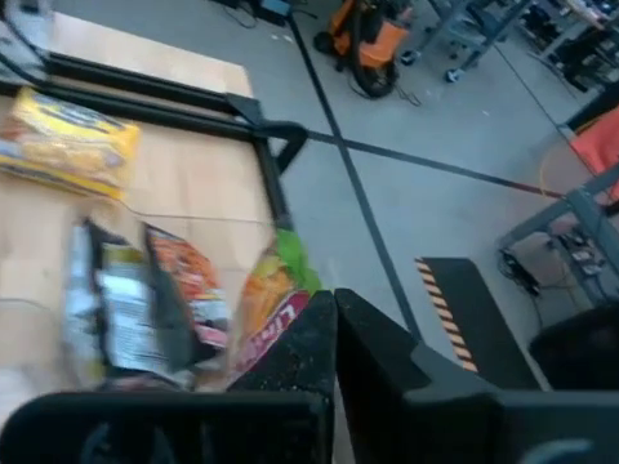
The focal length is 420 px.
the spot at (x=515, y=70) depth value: 5182 millimetres
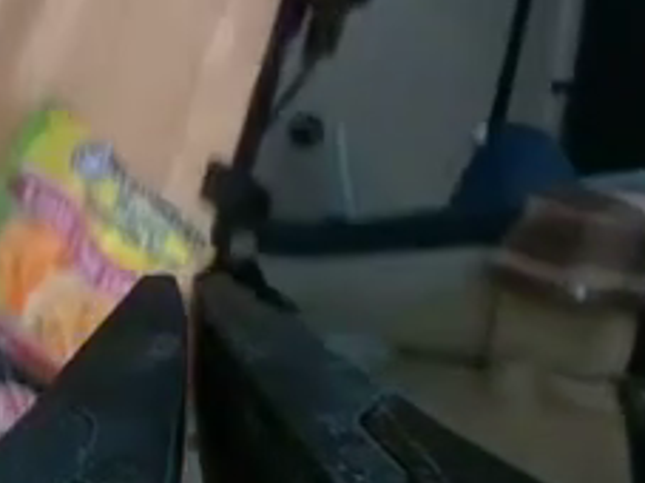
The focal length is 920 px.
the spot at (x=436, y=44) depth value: 2326 millimetres
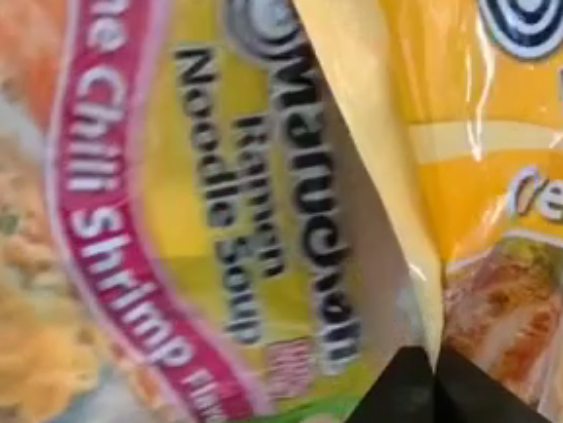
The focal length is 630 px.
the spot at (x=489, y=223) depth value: 108 millimetres
